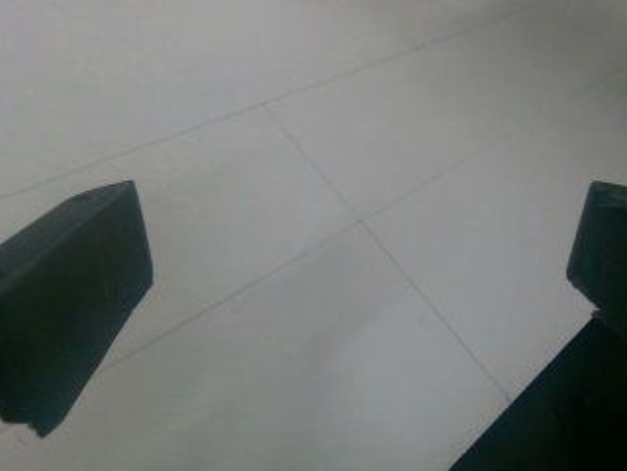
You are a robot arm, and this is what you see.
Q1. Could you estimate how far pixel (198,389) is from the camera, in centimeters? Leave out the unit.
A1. 16.6

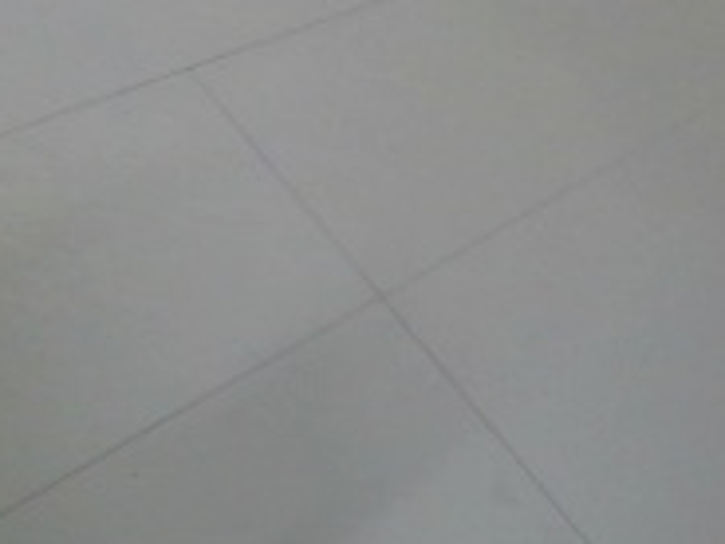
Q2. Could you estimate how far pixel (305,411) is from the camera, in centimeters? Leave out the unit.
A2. 20.1

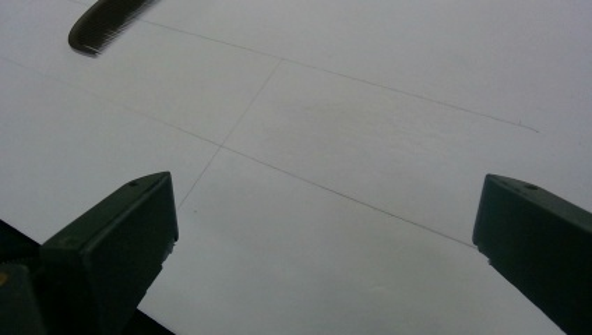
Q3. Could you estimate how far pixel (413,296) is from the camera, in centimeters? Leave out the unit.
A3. 15.7

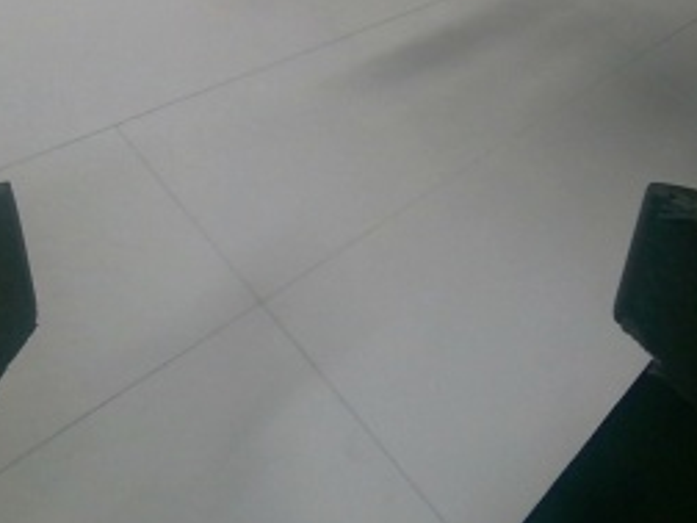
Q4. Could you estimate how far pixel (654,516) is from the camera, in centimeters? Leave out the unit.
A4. 21.3

